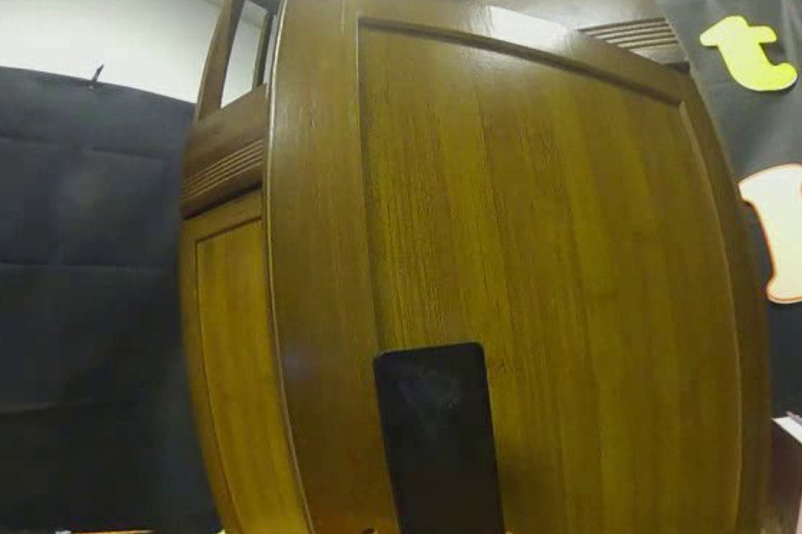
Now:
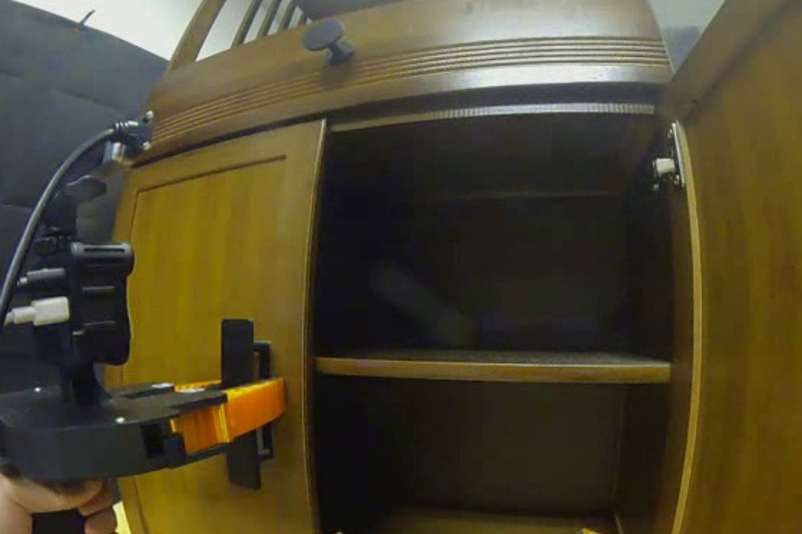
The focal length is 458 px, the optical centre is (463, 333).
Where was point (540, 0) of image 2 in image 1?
out of view
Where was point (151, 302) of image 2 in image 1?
[229, 346]
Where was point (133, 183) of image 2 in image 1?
[189, 236]
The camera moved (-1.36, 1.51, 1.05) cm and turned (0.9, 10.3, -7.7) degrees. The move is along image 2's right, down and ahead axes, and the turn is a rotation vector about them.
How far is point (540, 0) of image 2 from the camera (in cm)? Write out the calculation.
In image 1: out of view, so can't triangulate
Depth by eye ≈ 30.3 cm
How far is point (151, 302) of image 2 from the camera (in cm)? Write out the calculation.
In image 1: (229, 346)
Lens distortion: too large to triangulate
Depth by eye ≈ 37.4 cm
